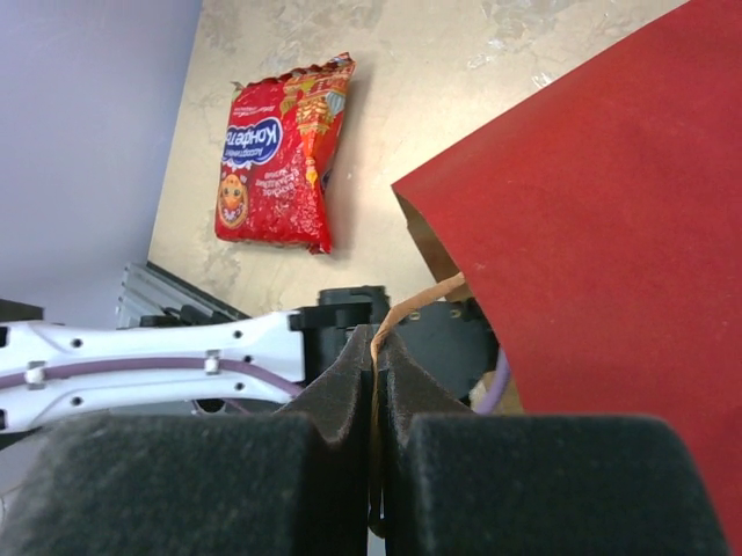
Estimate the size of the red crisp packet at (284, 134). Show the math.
Real size ≈ 22.3 cm
Endpoints: (271, 243), (293, 70)
Size in pixels = √((293 − 271)² + (243 − 70)²) = 174 px
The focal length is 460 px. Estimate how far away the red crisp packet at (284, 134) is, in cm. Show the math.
Distance = focal length × real size / size in pixels = 460 × 22.3 / 174 = 59.0 cm
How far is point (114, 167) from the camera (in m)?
0.750
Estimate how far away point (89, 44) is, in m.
0.673
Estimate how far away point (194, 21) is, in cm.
77.3
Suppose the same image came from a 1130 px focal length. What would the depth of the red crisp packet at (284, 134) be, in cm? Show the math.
Distance = focal length × real size / size in pixels = 1130 × 22.3 / 174 = 144.8 cm
